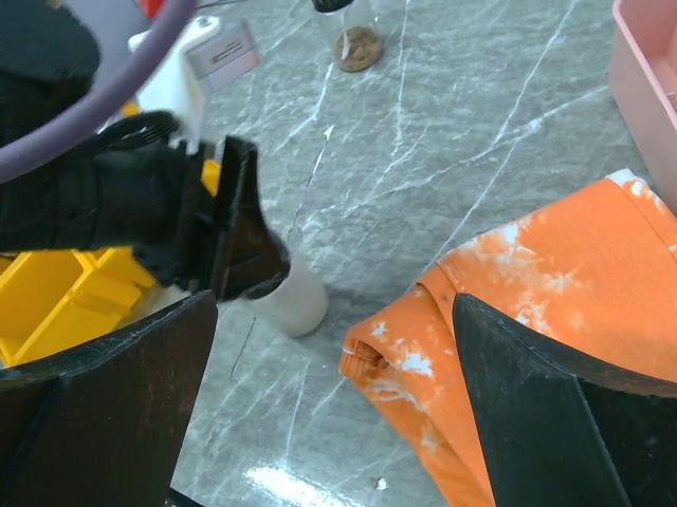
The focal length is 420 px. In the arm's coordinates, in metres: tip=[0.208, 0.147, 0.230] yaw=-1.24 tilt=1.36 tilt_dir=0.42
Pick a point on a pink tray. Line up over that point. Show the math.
Pink tray: at (642, 78)
Spot straight below the gripper: (429, 382)
Error right in the image ≈ 0.188 m
Error up in the image ≈ 0.218 m
Image right, in the arm's axes = (cos(yaw), sin(yaw)) = (cos(-1.24), sin(-1.24)) = (0.325, -0.946)
Image up, in the arm's axes = (-sin(yaw), cos(yaw)) = (0.946, 0.325)
Move = error right × image right + error up × image up = 0.188 × (0.325, -0.946) + 0.218 × (0.946, 0.325) = (0.267, -0.107) m
Goal = tip + move = (0.208, 0.147) + (0.267, -0.107) = (0.475, 0.040) m
Length of the move = √(0.267² + (-0.107)²) = 0.288 m
Lined up before moving (within 0.02 m)? 0.288 ≥ 0.02, so no
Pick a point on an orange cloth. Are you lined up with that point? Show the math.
Orange cloth: at (582, 269)
Spot straight below the gripper: (429, 382)
Error right in the image ≈ 0.115 m
Error up in the image ≈ 0.075 m
Image right, in the arm's axes = (cos(yaw), sin(yaw)) = (cos(-1.24), sin(-1.24)) = (0.325, -0.946)
Image up, in the arm's axes = (-sin(yaw), cos(yaw)) = (0.946, 0.325)
Move = error right × image right + error up × image up = 0.115 × (0.325, -0.946) + 0.075 × (0.946, 0.325) = (0.108, -0.084) m
Goal = tip + move = (0.208, 0.147) + (0.108, -0.084) = (0.316, 0.063) m
Length of the move = √(0.108² + (-0.084)²) = 0.137 m
Lined up (within 0.02 m)? 0.137 ≥ 0.02, so no
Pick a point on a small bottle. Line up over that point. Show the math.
Small bottle: at (346, 20)
Spot straight below the gripper: (429, 382)
Error right in the image ≈ -0.061 m
Error up in the image ≈ 0.412 m
Image right, in the arm's axes = (cos(yaw), sin(yaw)) = (cos(-1.24), sin(-1.24)) = (0.325, -0.946)
Image up, in the arm's axes = (-sin(yaw), cos(yaw)) = (0.946, 0.325)
Move = error right × image right + error up × image up = -0.061 × (0.325, -0.946) + 0.412 × (0.946, 0.325) = (0.370, 0.192) m
Goal = tip + move = (0.208, 0.147) + (0.370, 0.192) = (0.578, 0.339) m
Length of the move = √(0.370² + 0.192²) = 0.417 m
Lined up before moving (within 0.02 m)? 0.417 ≥ 0.02, so no
